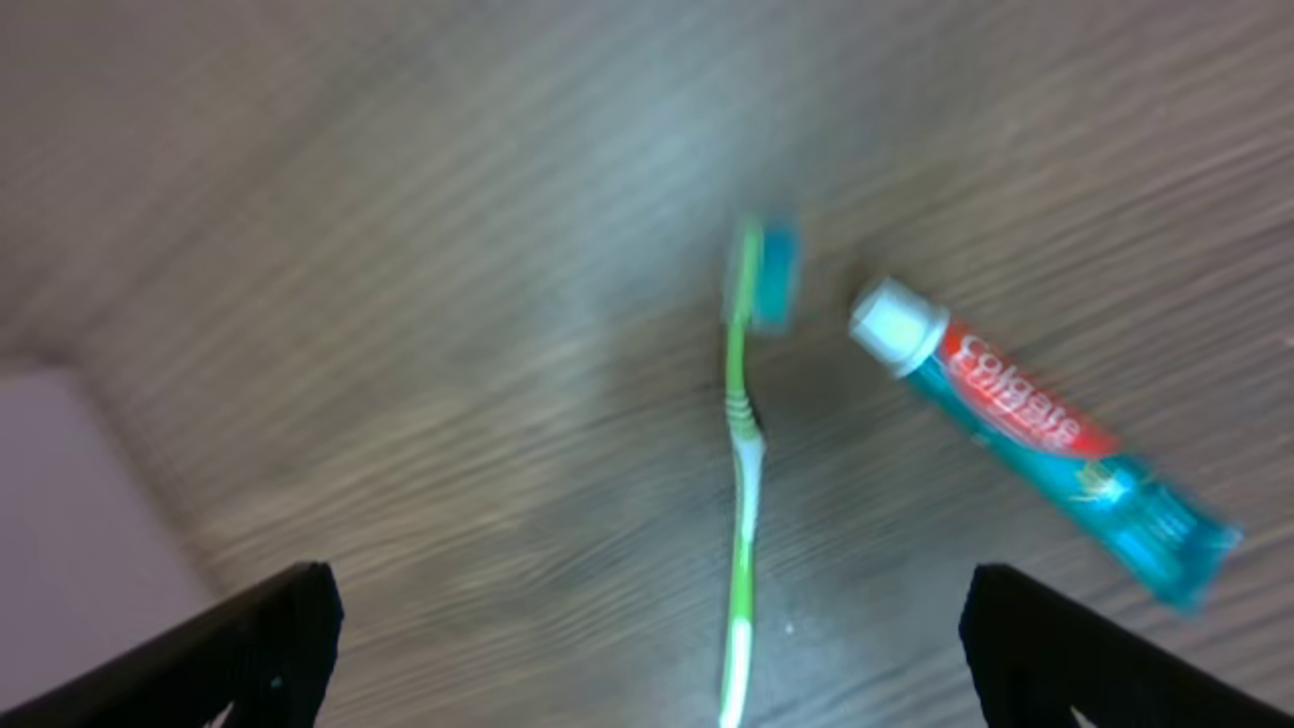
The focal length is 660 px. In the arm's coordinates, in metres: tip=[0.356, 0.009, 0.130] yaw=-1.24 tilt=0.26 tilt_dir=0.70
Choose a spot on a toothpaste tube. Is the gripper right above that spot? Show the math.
Toothpaste tube: pixel (1169, 542)
Spot straight below the gripper: (680, 384)
Error right in the image: about 0.160 m
Error up in the image: about -0.044 m
Image right, in the arm's axes = (cos(yaw), sin(yaw)) = (cos(-1.24), sin(-1.24)) = (0.325, -0.946)
Image up, in the arm's axes = (-sin(yaw), cos(yaw)) = (0.946, 0.325)
Move = error right * image right + error up * image up = 0.160 * (0.325, -0.946) + (-0.044) * (0.946, 0.325) = (0.010, -0.166) m
Target = tip + move = (0.356, 0.009) + (0.010, -0.166) = (0.366, -0.157) m
Distance to move = sqrt(0.010^2 + (-0.166)^2) = 0.166 m
Lined up (within 0.02 m)? 0.166 >= 0.02, so no
